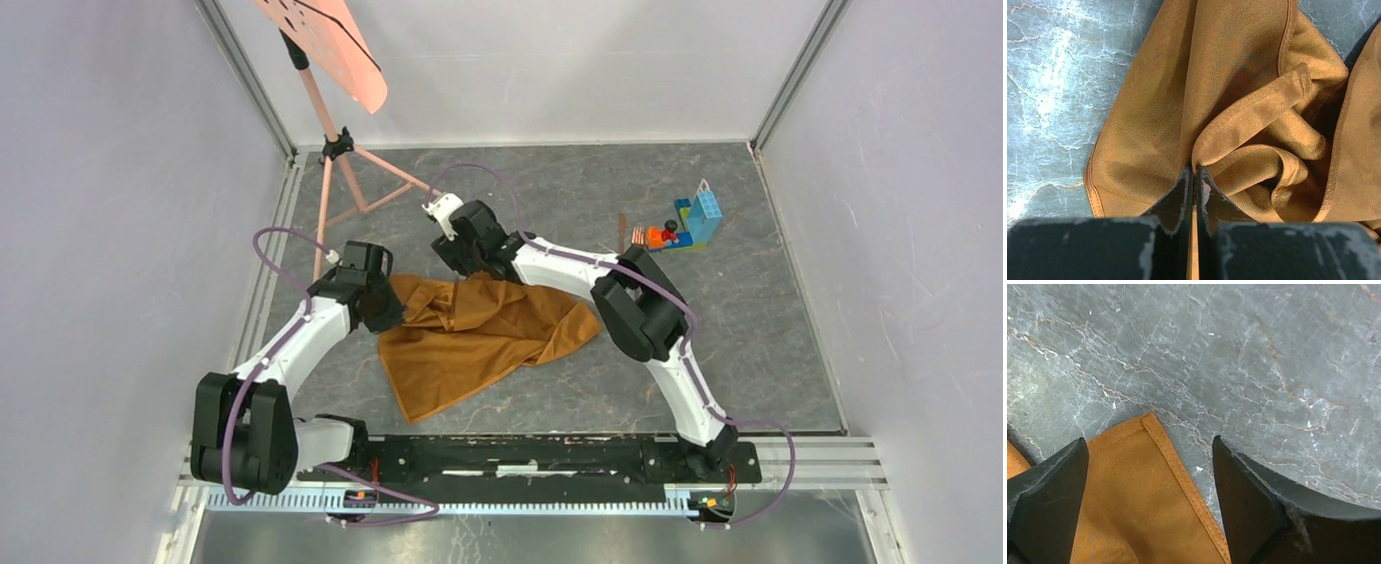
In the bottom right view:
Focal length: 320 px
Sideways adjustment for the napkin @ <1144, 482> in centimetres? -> left by 0.3
